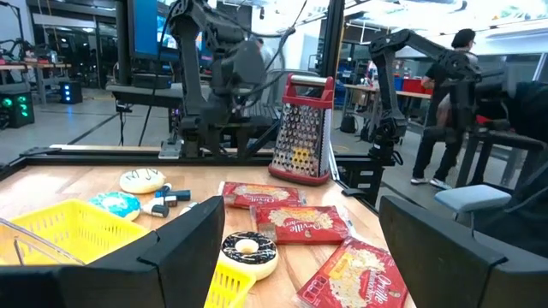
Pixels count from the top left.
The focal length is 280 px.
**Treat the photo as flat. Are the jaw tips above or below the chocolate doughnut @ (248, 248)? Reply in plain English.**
The jaw tips appear above the chocolate doughnut @ (248, 248) in the photo.

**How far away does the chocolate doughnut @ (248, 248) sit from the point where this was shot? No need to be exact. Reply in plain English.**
The chocolate doughnut @ (248, 248) is at a depth of 0.36 m.

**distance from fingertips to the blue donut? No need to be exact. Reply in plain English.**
The blue donut is located 0.43 m from the end effector's fingertips.

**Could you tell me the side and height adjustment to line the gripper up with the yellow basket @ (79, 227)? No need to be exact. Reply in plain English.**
In the wrist camera view, aligning the jaws with the yellow basket @ (79, 227) takes a move of 0.28 m left and 0.17 m down.

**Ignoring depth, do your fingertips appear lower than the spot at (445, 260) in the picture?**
No.

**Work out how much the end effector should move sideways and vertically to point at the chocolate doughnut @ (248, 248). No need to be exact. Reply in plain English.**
To aim the arm at the chocolate doughnut @ (248, 248), jog it 0.05 m left and 0.18 m down.

